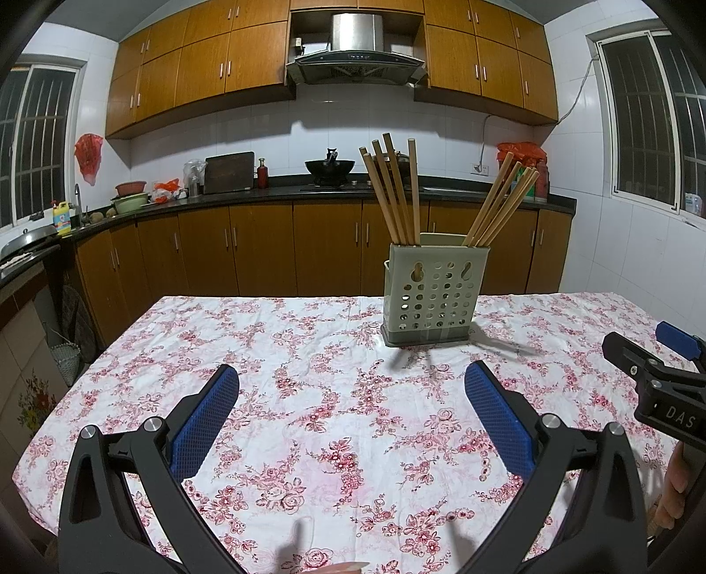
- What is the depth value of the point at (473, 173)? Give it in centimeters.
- Around 192.1 cm
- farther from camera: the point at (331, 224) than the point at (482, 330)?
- Yes
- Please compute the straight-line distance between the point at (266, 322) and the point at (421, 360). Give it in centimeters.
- Around 24.6 cm
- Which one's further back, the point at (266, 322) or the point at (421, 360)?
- The point at (266, 322)
